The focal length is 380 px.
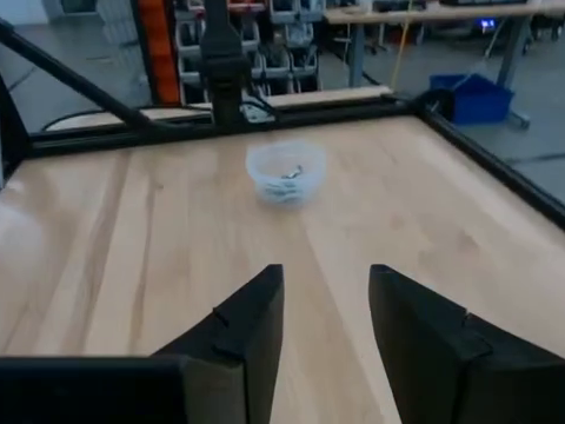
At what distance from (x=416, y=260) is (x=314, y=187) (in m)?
0.16

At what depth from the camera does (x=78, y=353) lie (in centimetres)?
33.6

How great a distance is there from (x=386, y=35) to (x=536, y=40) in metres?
1.92

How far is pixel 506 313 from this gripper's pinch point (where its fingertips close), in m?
0.33

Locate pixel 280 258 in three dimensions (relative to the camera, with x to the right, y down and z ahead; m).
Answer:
(-0.002, 0.052, 0.428)

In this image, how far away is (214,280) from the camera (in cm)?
40.4

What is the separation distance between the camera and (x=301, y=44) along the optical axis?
2102 mm

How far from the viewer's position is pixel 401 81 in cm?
309.3

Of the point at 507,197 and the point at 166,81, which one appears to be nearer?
the point at 507,197

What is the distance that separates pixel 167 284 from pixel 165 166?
0.27 meters

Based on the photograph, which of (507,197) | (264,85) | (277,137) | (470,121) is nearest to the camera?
(507,197)

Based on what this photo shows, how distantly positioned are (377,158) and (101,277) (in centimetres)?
42.8

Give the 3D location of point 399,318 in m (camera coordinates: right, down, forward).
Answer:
(0.026, 0.023, 0.082)

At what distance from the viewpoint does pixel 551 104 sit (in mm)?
2860

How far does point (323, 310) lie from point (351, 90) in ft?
2.04

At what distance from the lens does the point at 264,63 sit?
7.142 ft

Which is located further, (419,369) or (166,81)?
(166,81)

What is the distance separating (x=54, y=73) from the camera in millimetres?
586

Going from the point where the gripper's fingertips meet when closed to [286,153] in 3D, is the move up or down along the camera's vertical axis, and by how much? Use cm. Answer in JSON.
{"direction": "up", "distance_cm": 10.2}

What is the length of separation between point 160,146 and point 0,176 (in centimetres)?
24.1

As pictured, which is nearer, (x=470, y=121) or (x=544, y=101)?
(x=470, y=121)

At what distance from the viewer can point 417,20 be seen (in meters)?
2.08

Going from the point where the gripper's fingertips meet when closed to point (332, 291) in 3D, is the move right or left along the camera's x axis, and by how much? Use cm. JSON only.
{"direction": "right", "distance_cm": 3.9}

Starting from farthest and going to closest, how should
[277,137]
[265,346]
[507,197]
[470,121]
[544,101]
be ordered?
[544,101] → [470,121] → [277,137] → [507,197] → [265,346]

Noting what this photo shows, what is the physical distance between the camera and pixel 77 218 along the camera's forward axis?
50.4cm

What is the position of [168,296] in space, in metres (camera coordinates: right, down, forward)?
(-0.116, 0.086, 0.387)

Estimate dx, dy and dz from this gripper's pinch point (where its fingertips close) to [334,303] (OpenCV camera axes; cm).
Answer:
(3.9, 7.1, 26.3)
